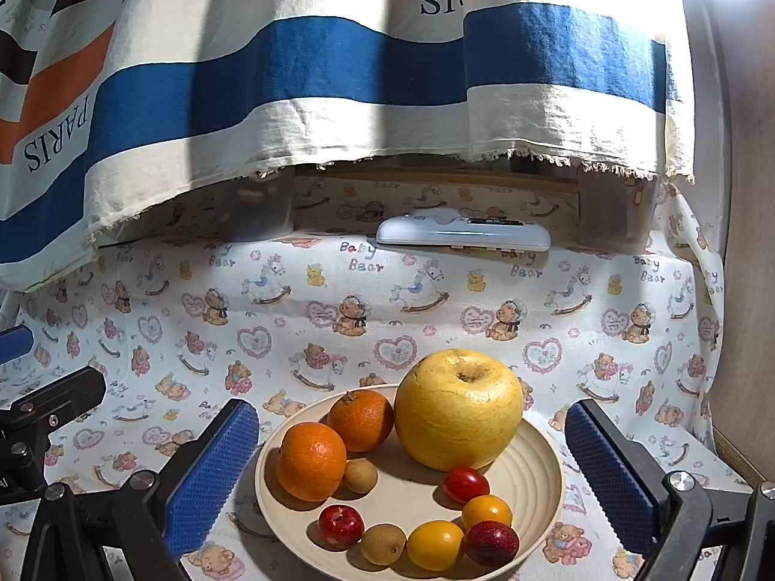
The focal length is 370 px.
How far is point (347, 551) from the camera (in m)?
0.164
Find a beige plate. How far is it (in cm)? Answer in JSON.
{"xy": [524, 476], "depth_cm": 22.3}
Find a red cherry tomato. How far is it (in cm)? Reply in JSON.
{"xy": [464, 484], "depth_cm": 20.1}
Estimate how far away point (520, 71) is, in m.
0.206
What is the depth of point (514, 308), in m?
0.305
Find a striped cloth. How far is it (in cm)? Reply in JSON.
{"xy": [167, 42], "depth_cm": 18.2}
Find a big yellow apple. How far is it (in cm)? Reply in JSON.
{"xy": [458, 408], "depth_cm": 21.2}
